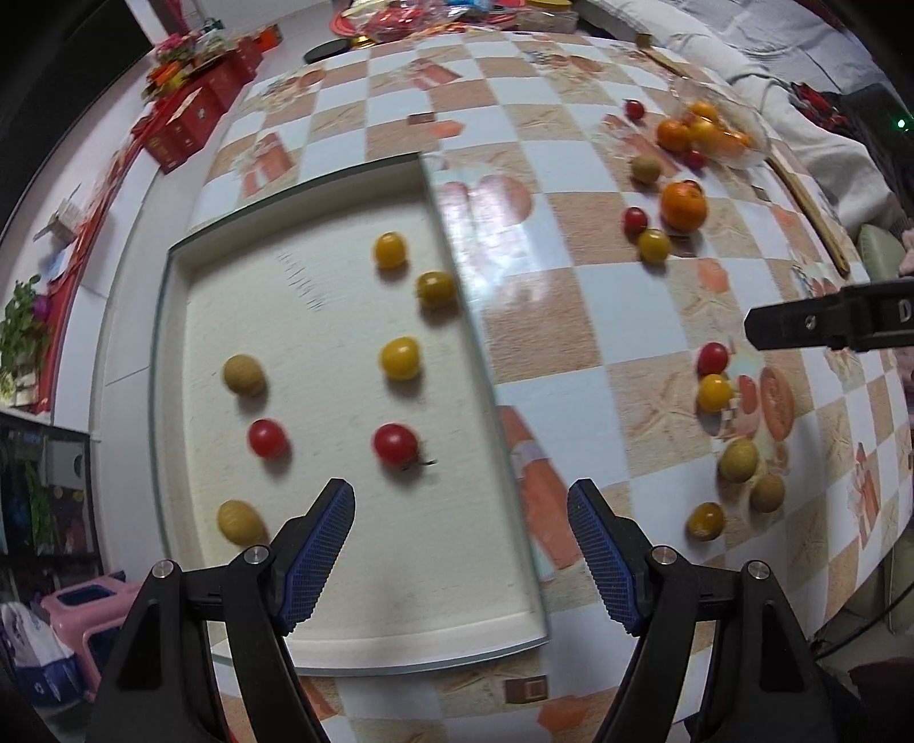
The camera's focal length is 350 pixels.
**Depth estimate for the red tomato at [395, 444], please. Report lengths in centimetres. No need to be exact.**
~16 centimetres

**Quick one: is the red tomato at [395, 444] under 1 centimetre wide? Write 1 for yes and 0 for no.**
0

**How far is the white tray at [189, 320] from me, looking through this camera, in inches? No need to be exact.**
~8 inches

